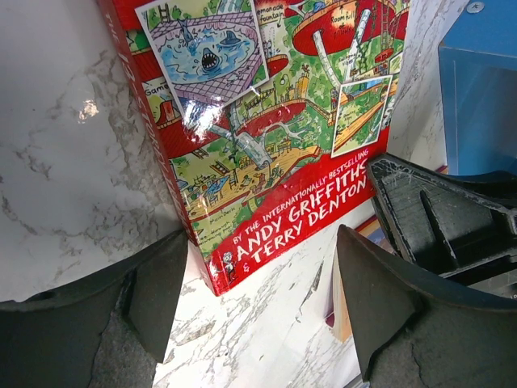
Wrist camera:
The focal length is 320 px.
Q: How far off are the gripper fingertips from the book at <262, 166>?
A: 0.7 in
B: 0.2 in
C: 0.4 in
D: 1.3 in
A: D
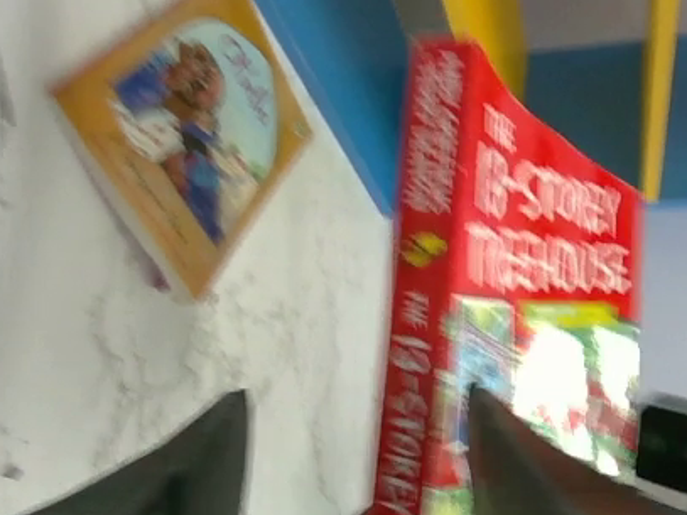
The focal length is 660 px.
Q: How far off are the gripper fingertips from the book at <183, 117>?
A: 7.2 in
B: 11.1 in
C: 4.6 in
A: B
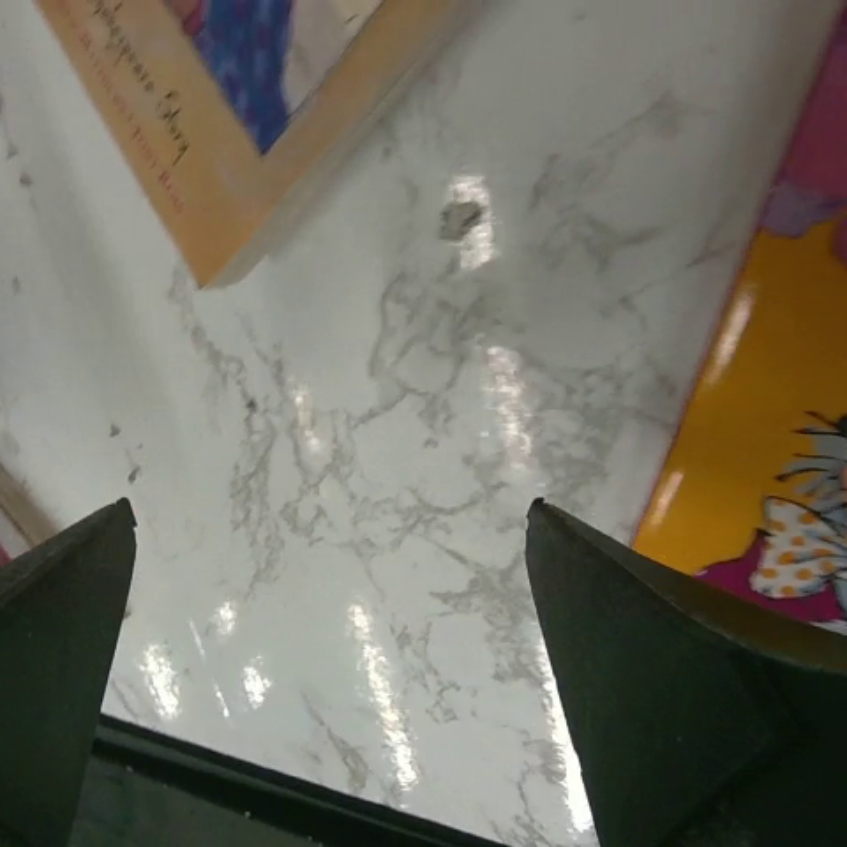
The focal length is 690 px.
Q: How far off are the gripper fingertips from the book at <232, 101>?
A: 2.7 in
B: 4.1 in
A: B
